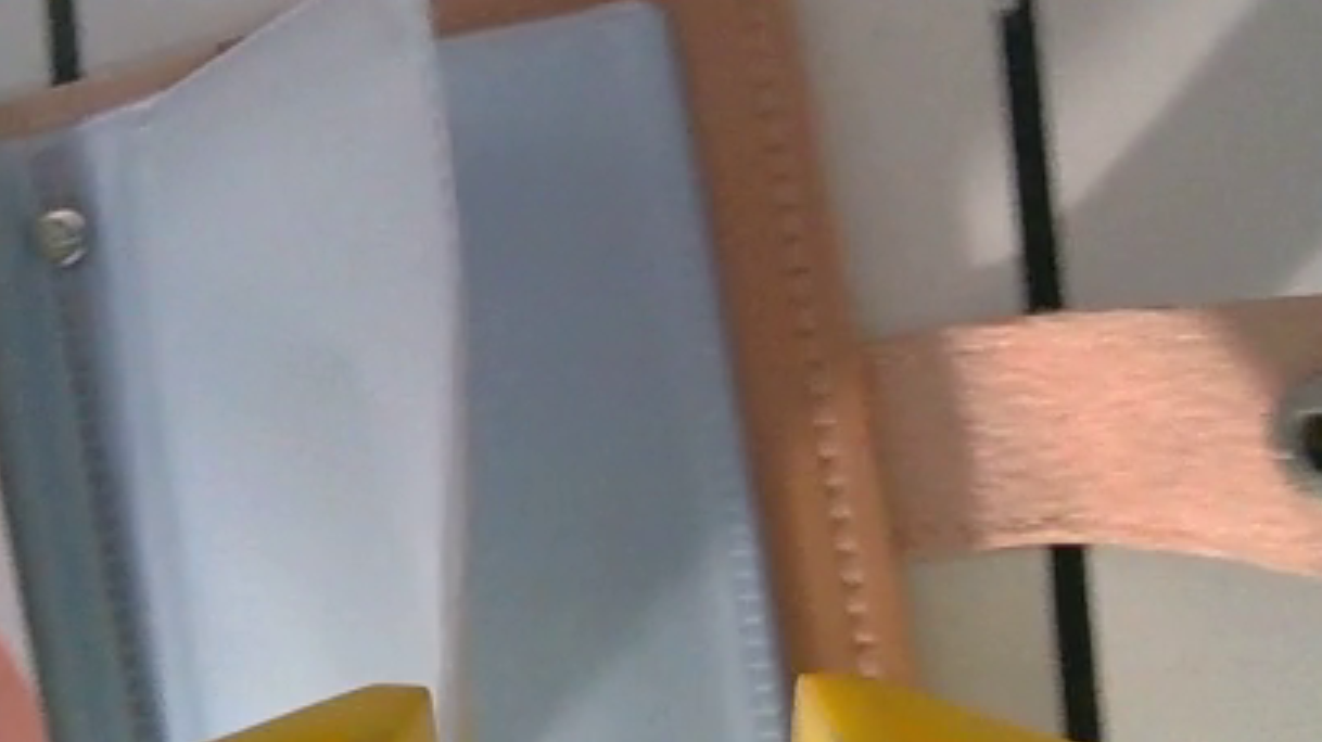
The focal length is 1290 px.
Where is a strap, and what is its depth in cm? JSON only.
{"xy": [1310, 434], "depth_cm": 11.6}
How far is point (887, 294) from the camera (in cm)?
12.5
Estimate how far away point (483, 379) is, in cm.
12.8
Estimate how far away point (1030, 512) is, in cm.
12.1
